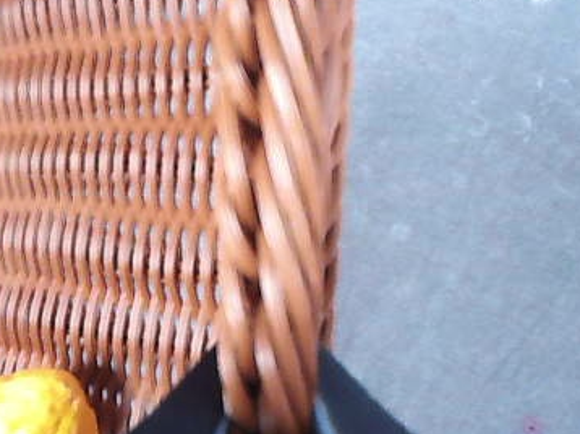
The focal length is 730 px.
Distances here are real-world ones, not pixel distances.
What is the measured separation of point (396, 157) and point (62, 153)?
272 millimetres

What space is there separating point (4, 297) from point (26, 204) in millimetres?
28

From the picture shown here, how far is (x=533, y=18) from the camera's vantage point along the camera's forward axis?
464 mm

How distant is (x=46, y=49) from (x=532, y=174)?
0.31 meters

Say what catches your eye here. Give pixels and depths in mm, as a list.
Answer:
- yellow vegetable [8, 429]: 166 mm

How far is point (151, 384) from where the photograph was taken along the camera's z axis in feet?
0.59

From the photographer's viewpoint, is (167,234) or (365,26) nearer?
(167,234)

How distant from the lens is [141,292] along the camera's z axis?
0.597 ft

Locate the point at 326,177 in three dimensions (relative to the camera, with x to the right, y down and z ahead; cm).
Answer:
(0.5, -0.5, 10.0)

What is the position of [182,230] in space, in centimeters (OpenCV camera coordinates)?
(-2.6, 0.3, 17.6)

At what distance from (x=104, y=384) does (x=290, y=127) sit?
0.391 ft

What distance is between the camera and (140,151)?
18.5cm

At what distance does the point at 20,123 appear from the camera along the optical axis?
21.3 cm

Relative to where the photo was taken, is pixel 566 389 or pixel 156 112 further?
pixel 566 389

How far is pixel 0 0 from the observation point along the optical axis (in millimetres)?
214

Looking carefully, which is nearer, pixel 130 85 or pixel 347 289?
pixel 130 85

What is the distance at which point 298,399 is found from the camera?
0.10 metres

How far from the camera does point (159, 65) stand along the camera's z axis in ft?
0.60
